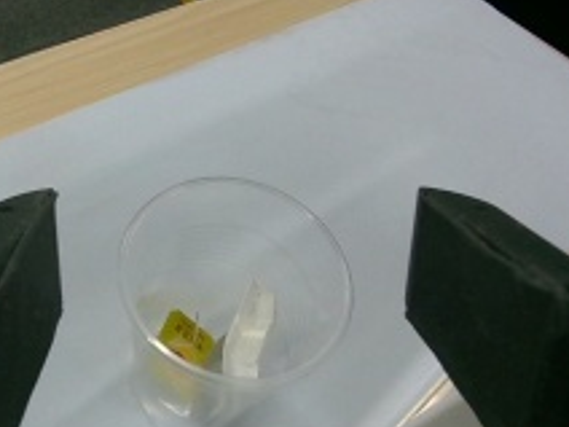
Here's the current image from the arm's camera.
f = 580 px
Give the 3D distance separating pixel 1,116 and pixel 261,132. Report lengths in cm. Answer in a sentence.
The distance of pixel 1,116 from pixel 261,132 is about 15.4 cm.
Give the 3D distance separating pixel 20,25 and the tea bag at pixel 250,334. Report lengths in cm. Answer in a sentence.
The distance of pixel 20,25 from the tea bag at pixel 250,334 is about 131.5 cm.
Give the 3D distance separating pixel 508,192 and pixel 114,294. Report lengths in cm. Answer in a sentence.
The distance of pixel 508,192 from pixel 114,294 is about 23.9 cm.
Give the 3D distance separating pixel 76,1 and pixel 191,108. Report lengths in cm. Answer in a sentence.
The distance of pixel 76,1 from pixel 191,108 is about 121.9 cm.
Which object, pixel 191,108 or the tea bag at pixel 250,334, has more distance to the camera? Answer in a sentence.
As for pixel 191,108 and the tea bag at pixel 250,334, the farther away is pixel 191,108.
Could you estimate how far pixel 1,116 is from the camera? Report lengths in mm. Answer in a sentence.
Seen from the camera, pixel 1,116 lies at a depth of 319 mm.
